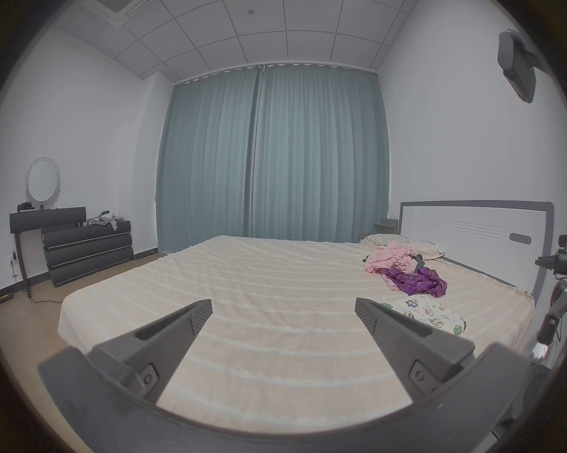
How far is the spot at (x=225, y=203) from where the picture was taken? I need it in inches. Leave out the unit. 71.2
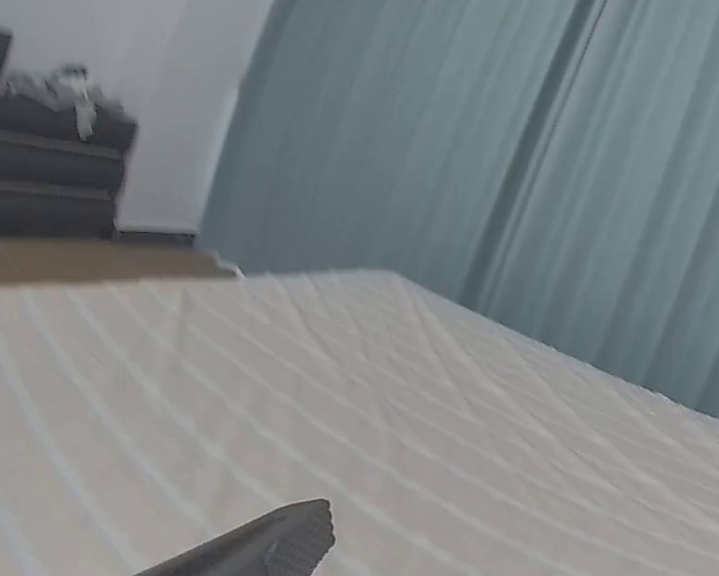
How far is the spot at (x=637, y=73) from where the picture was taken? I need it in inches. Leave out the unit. 52.2
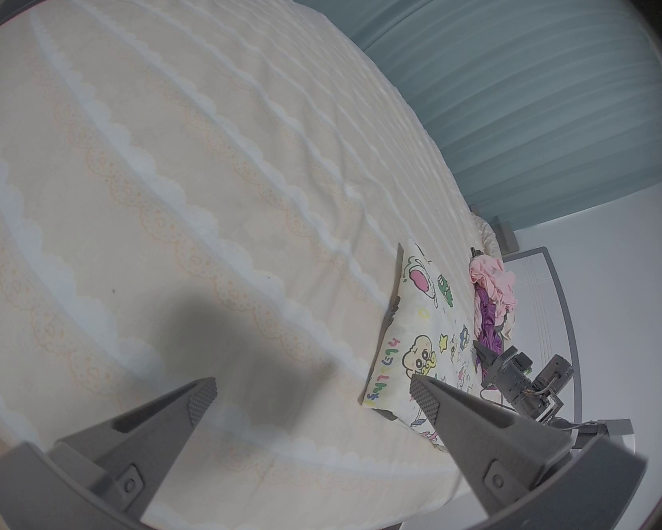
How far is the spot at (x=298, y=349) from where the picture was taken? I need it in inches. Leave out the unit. 5.2
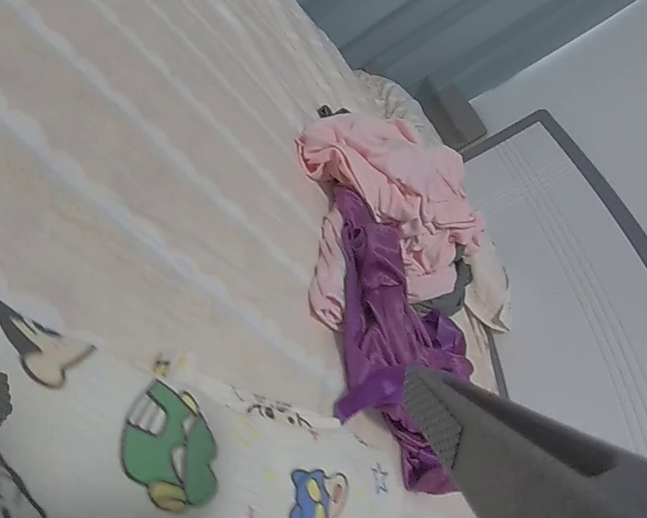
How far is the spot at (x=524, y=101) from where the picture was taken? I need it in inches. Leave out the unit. 56.3
